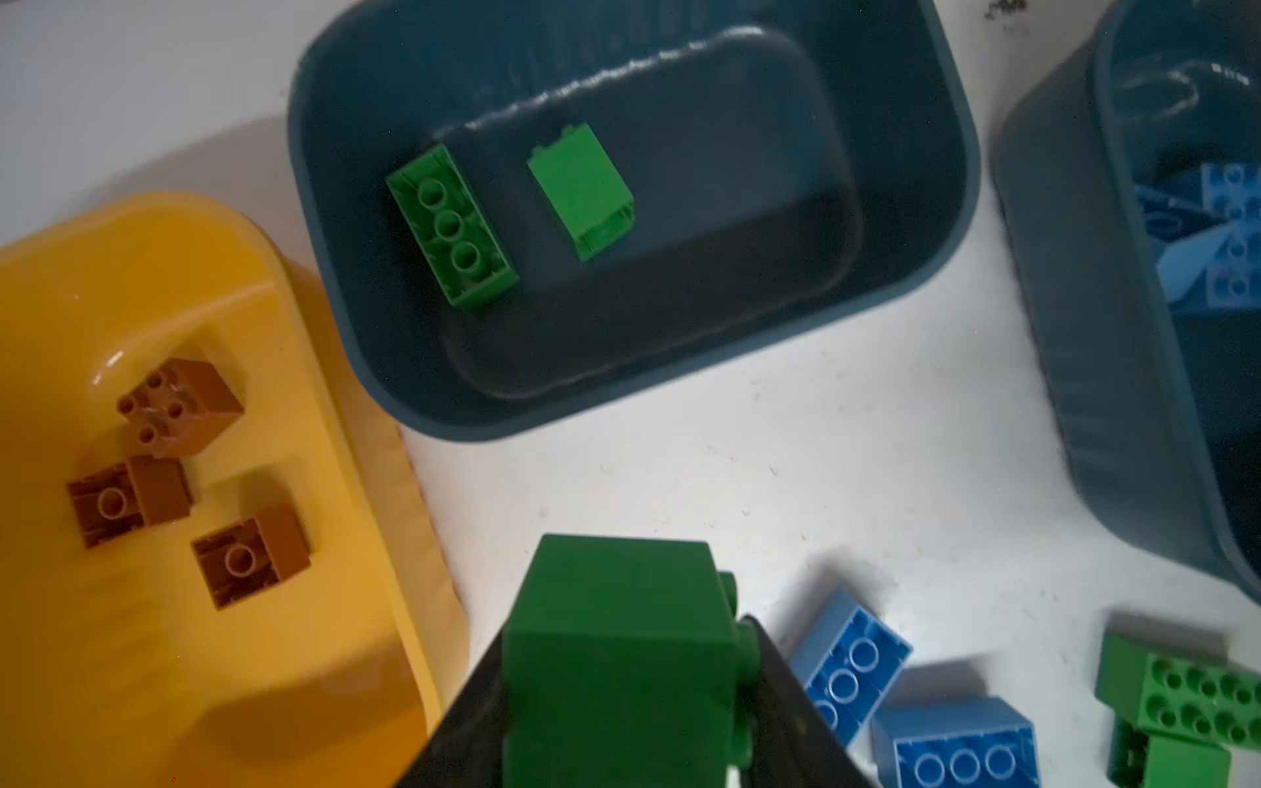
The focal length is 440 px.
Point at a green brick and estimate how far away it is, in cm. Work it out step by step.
Location: (444, 215)
Opposite edges: (420, 246), (484, 212)
Size in the image = sqrt((484 - 420)^2 + (246 - 212)^2) = 72 px
Actual size: about 3.3 cm
Depth = focal length * actual size / size in the image = 440 * 3.3 / 72 = 20.2 cm
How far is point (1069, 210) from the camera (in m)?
0.185
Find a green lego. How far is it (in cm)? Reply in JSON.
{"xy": [628, 649], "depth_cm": 7.3}
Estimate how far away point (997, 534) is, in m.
0.224
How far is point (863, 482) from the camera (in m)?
0.225
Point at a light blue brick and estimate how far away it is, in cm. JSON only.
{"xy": [847, 663], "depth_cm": 20.3}
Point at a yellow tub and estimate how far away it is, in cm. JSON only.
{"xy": [299, 687], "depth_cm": 21.8}
